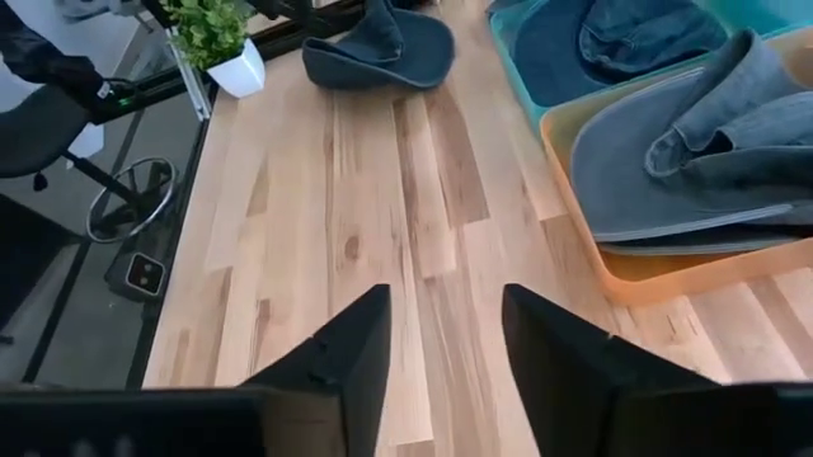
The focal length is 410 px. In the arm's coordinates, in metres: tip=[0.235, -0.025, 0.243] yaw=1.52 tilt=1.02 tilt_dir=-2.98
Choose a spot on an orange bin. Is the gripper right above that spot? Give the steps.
Orange bin: at (658, 283)
Where the gripper would land: (535, 445)
Offset right in the image ≈ 0.108 m
Offset up in the image ≈ 0.098 m
Image right, in the arm's axes = (cos(yaw), sin(yaw)) = (cos(1.52), sin(1.52)) = (0.051, 0.999)
Image up, in the arm's axes = (-sin(yaw), cos(yaw)) = (-0.999, 0.051)
Move = offset right · image right + offset up · image up = 0.108 · (0.051, 0.999) + 0.098 · (-0.999, 0.051) = (-0.092, 0.113) m
Target = tip + move = (0.235, -0.025) + (-0.092, 0.113) = (0.143, 0.088) m
Length of the move = √((-0.092)² + 0.113²) = 0.146 m
Lined up (within 0.02 m)? 0.146 ≥ 0.02, so no
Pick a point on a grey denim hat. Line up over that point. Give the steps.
Grey denim hat: at (709, 175)
Where the gripper would land: (535, 445)
Offset right in the image ≈ 0.165 m
Offset up in the image ≈ 0.171 m
Image right, in the arm's axes = (cos(yaw), sin(yaw)) = (cos(1.52), sin(1.52)) = (0.051, 0.999)
Image up, in the arm's axes = (-sin(yaw), cos(yaw)) = (-0.999, 0.051)
Move = offset right · image right + offset up · image up = 0.165 · (0.051, 0.999) + 0.171 · (-0.999, 0.051) = (-0.162, 0.174) m
Target = tip + move = (0.235, -0.025) + (-0.162, 0.174) = (0.073, 0.149) m
Length of the move = √((-0.162)² + 0.174²) = 0.238 m
Lined up before the move (within 0.02 m)? 0.238 ≥ 0.02, so no
